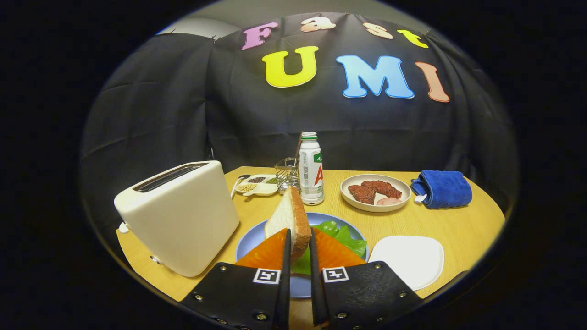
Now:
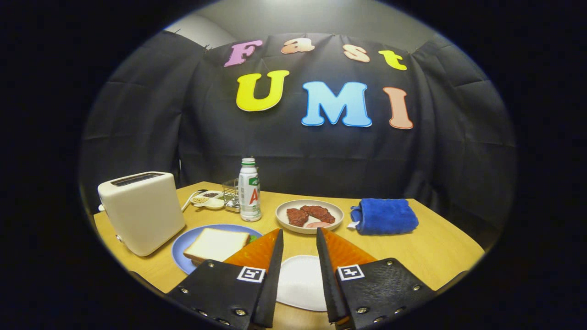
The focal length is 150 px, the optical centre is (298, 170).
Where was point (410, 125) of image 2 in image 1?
[447, 99]
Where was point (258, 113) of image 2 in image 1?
[294, 89]
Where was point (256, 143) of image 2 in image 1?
[297, 119]
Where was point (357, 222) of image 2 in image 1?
[424, 196]
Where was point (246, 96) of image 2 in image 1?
[276, 73]
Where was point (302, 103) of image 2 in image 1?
[339, 76]
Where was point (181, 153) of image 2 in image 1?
[212, 141]
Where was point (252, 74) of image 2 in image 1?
[277, 52]
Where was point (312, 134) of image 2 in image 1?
[356, 106]
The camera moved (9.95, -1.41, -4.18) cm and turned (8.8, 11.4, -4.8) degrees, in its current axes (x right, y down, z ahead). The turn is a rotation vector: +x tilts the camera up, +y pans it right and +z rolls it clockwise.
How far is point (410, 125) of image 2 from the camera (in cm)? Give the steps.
In image 1: (447, 99)
Lens distortion: too large to triangulate
Estimated depth ~ 65.6 cm
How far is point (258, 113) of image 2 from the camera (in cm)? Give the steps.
In image 1: (294, 89)
Lens distortion: too large to triangulate
Estimated depth ~ 73.9 cm
